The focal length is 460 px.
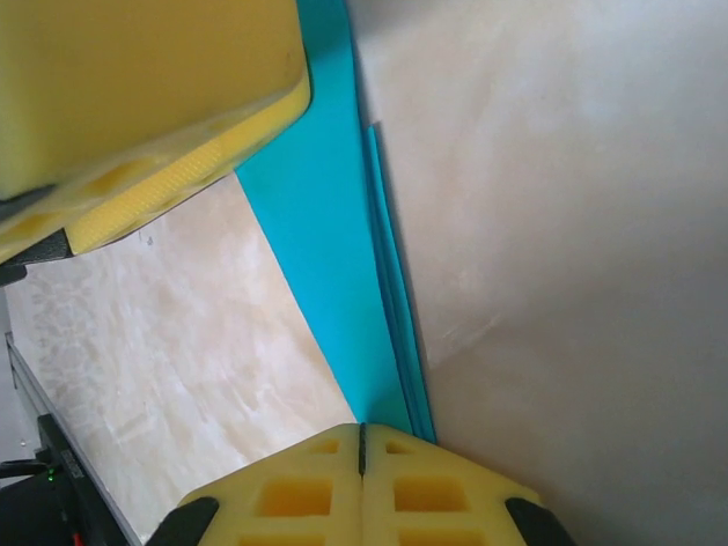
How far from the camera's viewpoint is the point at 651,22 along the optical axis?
0.051 m

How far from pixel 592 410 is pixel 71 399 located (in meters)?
0.372

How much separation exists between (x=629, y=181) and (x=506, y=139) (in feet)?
0.057

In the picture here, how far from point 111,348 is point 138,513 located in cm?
9.3

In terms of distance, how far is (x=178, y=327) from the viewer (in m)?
0.162

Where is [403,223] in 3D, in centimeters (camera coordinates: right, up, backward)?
(0.7, 0.9, -8.1)

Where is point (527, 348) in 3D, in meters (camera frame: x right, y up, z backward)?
(0.024, -0.011, -0.068)

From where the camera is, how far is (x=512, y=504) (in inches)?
2.40

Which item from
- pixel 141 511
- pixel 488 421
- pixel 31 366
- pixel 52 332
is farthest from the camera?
pixel 31 366

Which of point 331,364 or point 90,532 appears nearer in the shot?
point 331,364

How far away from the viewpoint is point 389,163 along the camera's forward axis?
0.081 meters

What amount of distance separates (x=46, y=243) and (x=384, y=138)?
0.071 metres

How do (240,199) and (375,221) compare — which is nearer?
(375,221)

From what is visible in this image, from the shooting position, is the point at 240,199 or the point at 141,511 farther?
the point at 141,511

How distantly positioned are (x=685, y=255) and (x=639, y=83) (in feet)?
0.068

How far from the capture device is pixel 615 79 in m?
0.054

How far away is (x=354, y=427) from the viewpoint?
0.285ft

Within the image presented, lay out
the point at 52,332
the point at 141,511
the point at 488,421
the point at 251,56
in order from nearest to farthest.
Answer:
the point at 251,56, the point at 488,421, the point at 141,511, the point at 52,332

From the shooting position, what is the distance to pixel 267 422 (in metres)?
0.127

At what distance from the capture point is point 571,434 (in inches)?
2.56

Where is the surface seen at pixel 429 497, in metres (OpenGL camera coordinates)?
(0.010, -0.036, -0.071)

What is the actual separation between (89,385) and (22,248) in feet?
0.867

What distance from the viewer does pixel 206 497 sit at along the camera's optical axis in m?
0.063
